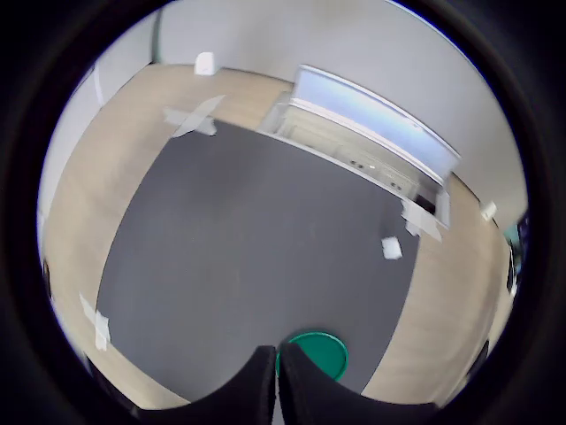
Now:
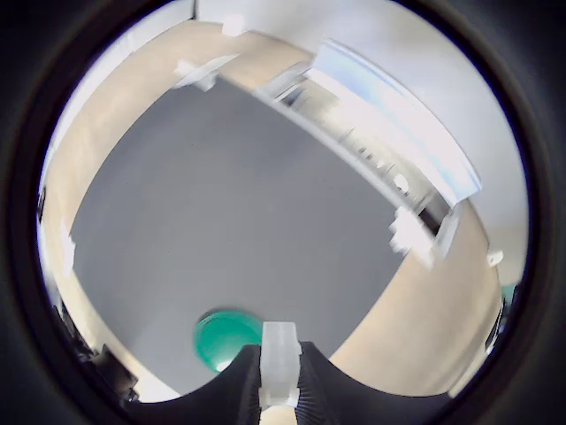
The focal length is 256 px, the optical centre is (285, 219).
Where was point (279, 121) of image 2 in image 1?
[288, 153]
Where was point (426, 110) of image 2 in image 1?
[402, 109]
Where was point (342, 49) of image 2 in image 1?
[322, 72]
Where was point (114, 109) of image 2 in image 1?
[109, 168]
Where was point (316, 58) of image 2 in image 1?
[298, 86]
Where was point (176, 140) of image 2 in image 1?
[198, 188]
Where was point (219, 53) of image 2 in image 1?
[204, 96]
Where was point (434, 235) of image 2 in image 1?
[432, 213]
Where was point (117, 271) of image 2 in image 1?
[172, 328]
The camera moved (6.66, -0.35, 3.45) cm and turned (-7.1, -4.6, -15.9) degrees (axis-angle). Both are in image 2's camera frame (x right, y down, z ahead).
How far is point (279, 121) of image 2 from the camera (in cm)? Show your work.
Same point in image 1: (288, 153)
Lens distortion: too large to triangulate
Depth ≈ 27.8 cm
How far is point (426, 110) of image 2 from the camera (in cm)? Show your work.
Same point in image 1: (402, 109)
Lens distortion: too large to triangulate
Depth ≈ 23.3 cm
